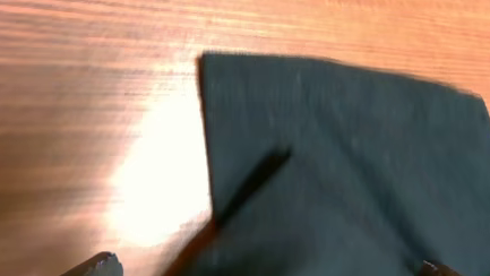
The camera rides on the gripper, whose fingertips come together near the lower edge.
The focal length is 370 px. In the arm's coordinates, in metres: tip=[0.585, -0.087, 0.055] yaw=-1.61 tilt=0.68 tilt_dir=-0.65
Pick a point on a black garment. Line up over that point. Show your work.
Black garment: pixel (388, 197)
Spot straight below the gripper: (208, 238)
Error right in the picture ≈ 0.093 m
Error up in the picture ≈ 0.015 m
Picture right, in the arm's axes = (cos(yaw), sin(yaw)) = (cos(-1.61), sin(-1.61)) = (-0.039, -0.999)
Picture up, in the arm's axes = (-sin(yaw), cos(yaw)) = (0.999, -0.039)
Move = error right × picture right + error up × picture up = 0.093 × (-0.039, -0.999) + 0.015 × (0.999, -0.039) = (0.011, -0.093) m
Target = tip + move = (0.585, -0.087) + (0.011, -0.093) = (0.596, -0.180) m
Length of the move = √(0.011² + (-0.093)²) = 0.094 m
Already lined up (within 0.02 m)? 0.094 ≥ 0.02, so no
